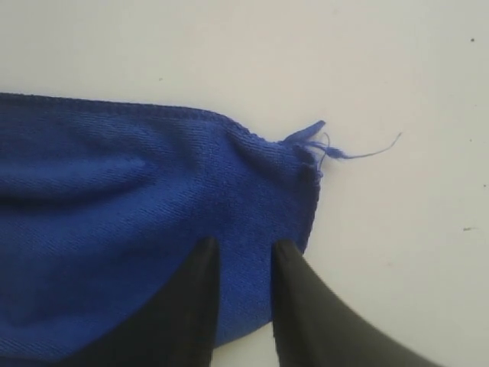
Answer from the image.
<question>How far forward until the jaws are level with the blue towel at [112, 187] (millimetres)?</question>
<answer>69</answer>
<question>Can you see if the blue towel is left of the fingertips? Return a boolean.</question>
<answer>true</answer>
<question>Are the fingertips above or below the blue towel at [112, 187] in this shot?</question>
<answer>below</answer>
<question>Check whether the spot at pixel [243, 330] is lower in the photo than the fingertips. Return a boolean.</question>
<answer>true</answer>
